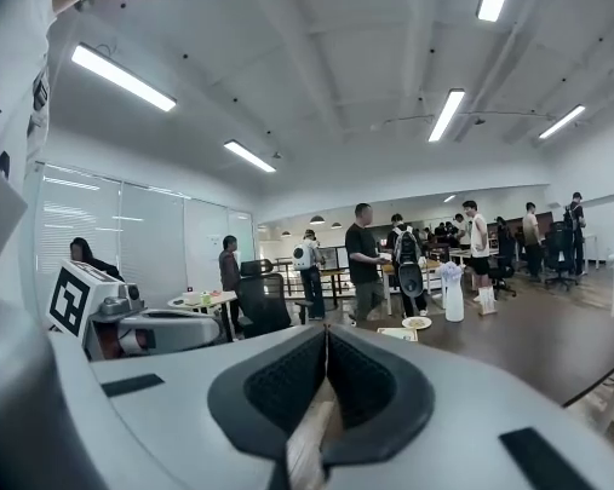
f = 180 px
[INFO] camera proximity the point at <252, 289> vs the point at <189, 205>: the point at <252, 289>
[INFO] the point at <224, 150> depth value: 3.70 meters
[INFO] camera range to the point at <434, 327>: 0.74 meters
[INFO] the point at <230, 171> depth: 4.17 meters
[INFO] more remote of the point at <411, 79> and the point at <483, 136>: the point at <483, 136>
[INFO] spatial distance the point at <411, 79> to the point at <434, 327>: 3.42 meters
